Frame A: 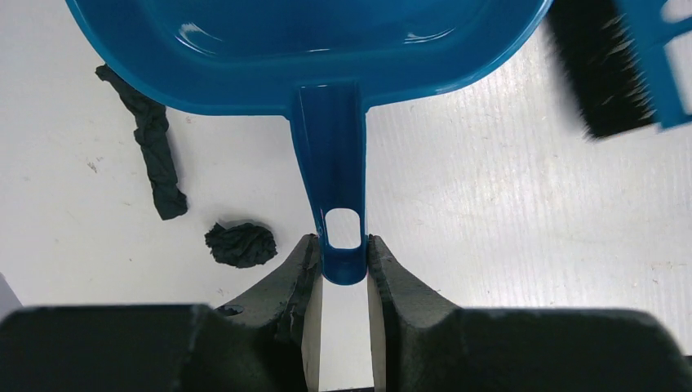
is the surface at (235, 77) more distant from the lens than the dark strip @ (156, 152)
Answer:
no
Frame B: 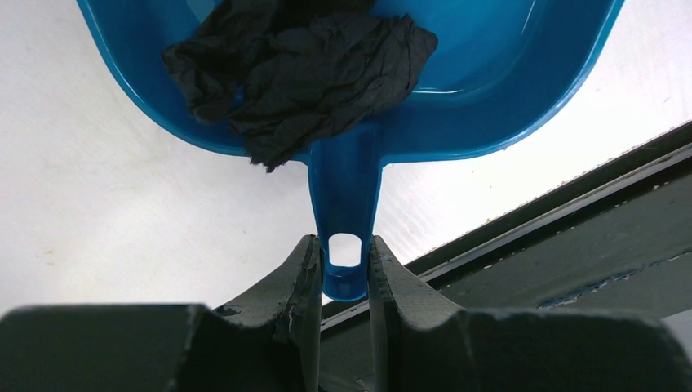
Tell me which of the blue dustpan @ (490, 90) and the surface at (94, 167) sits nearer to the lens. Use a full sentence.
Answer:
Of the two, the blue dustpan @ (490, 90) and the surface at (94, 167), the one nearest the camera is the blue dustpan @ (490, 90).
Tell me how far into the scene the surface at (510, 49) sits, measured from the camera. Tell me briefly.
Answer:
The depth at the surface at (510, 49) is 10.1 centimetres.
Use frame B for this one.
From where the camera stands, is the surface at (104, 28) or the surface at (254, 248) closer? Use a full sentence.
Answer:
Between the surface at (104, 28) and the surface at (254, 248), the one that comes first in depth is the surface at (104, 28).
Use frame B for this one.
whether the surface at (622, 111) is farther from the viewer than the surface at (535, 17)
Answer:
yes
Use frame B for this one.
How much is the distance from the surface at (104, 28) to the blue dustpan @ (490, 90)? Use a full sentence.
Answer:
Going straight from the surface at (104, 28) to the blue dustpan @ (490, 90) covers 10.0 centimetres.
